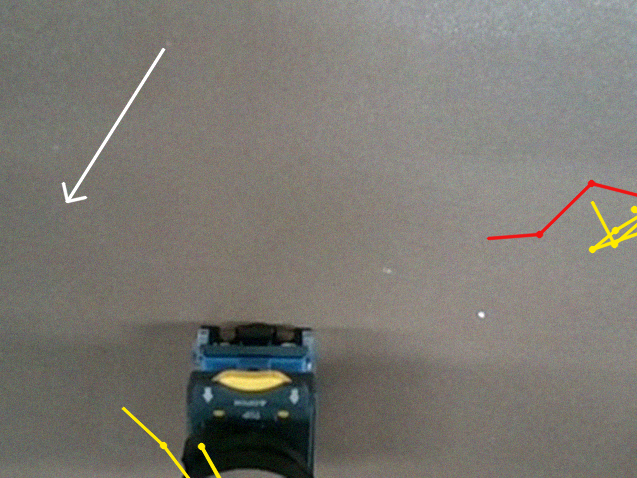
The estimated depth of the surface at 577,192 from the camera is 18.7cm.
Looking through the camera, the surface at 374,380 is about 20.1cm away.
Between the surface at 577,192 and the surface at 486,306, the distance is 3.6cm.
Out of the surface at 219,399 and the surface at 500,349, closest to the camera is the surface at 219,399.
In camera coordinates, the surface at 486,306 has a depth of 19.6cm.
